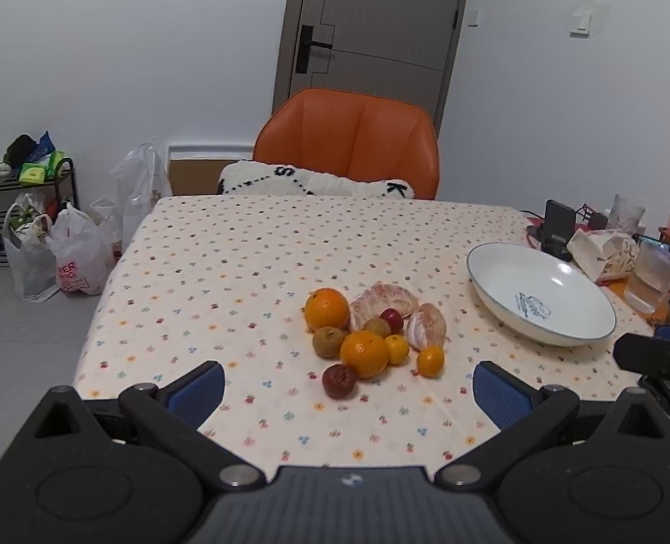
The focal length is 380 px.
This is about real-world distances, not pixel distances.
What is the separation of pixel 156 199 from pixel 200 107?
0.484 m

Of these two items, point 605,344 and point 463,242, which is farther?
point 463,242

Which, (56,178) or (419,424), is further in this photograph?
(56,178)

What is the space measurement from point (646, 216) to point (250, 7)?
175.5 centimetres

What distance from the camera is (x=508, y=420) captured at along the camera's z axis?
107 mm

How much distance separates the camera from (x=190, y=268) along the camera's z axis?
41.2cm

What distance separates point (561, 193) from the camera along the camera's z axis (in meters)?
1.156

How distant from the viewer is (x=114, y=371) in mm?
269

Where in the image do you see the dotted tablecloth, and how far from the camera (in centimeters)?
(253,260), 44.6 centimeters

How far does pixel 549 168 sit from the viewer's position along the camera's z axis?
120.3 cm

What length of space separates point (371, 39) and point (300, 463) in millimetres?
1862

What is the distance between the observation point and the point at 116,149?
1.561 m

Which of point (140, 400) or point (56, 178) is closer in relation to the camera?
point (140, 400)

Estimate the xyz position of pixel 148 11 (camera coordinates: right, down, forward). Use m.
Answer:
(-0.857, -1.172, 1.255)

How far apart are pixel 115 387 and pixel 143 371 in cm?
2.9

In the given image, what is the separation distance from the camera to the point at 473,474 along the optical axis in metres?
0.059

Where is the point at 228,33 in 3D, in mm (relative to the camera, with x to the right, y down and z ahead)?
(-496, -1083, 1429)

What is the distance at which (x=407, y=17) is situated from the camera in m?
1.554
